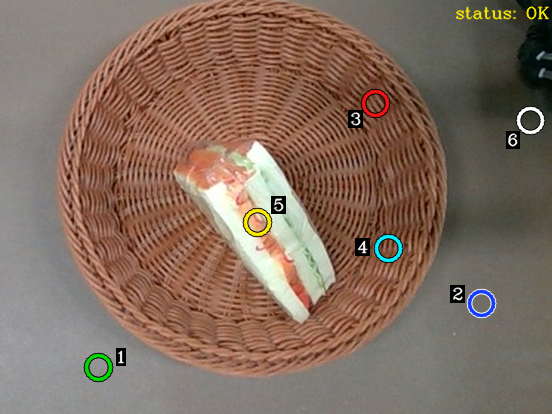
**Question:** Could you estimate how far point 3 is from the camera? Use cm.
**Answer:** 48 centimetres.

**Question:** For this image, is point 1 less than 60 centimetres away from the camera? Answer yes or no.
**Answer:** Yes.

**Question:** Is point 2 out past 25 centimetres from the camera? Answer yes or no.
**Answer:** Yes.

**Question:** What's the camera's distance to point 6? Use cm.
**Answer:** 53 centimetres.

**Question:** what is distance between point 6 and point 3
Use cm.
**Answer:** 15 centimetres.

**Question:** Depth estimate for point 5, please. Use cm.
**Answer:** 37 centimetres.

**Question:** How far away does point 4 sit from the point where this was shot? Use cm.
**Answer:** 46 centimetres.

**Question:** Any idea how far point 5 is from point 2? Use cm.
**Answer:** 22 centimetres.

